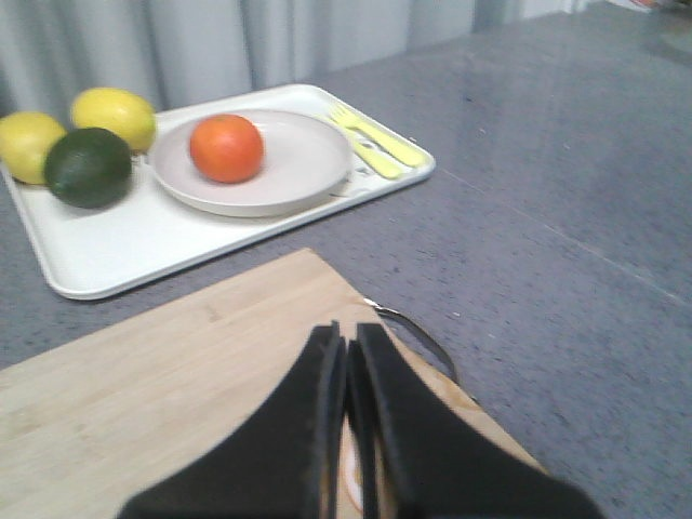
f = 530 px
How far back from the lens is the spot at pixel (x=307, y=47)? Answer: Somewhere near 76.4 cm.
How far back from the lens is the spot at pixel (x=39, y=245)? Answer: Somewhere near 42.3 cm.
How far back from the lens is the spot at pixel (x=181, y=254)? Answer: Somewhere near 43.7 cm.
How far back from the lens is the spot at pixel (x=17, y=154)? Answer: Somewhere near 47.9 cm.
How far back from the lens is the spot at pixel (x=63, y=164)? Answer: Somewhere near 44.6 cm.
